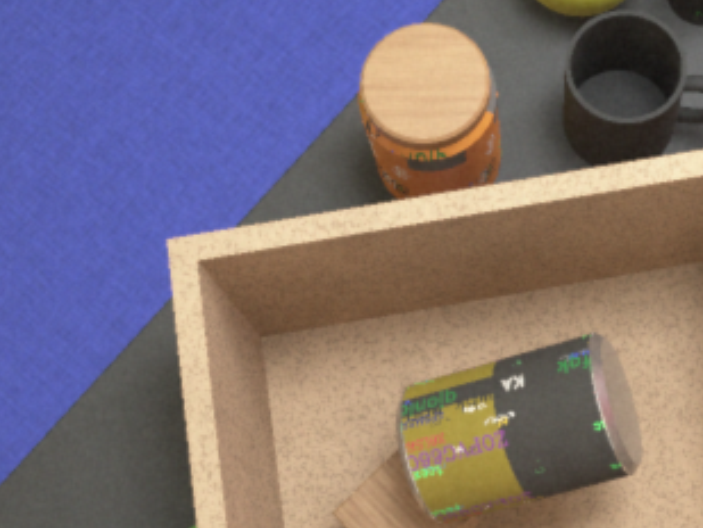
Operator: From the camera's point of view, is the spot at pixel (142,303) more than 300 cm away?
Robot: No.
Operator: Which is more close to camera, the can near (519,429) or the spot at pixel (19,335)?
Robot: can near (519,429)
Operator: How much distance separates the camera from the block near (399,524) (centimeters)? Just the number.
Robot: 77.8
Operator: Say the depth of the jar near (431,112). (in centimeters) Just the number.
Robot: 76.9
Operator: For this image, determine the depth of the spot at pixel (58,342). (in centimeters) Just the number.
Robot: 156.8
Operator: Need the farther of the spot at pixel (276,419) and the spot at pixel (203,324) from the camera.
Robot: spot at pixel (276,419)
